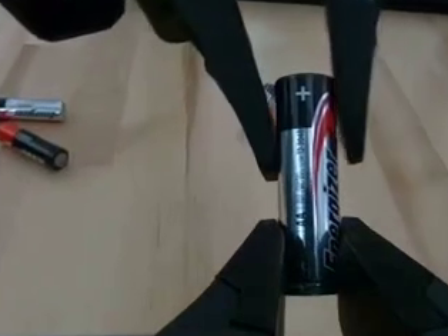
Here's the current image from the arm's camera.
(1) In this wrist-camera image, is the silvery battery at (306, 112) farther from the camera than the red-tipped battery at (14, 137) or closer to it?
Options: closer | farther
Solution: closer
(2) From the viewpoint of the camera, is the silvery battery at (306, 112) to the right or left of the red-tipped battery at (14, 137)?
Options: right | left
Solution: right
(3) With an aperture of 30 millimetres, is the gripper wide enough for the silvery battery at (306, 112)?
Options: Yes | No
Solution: Yes
